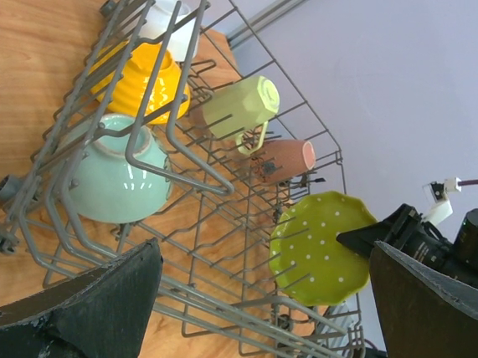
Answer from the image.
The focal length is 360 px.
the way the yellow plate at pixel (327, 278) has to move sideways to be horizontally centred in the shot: left.
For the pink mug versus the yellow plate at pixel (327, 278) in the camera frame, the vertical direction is up.
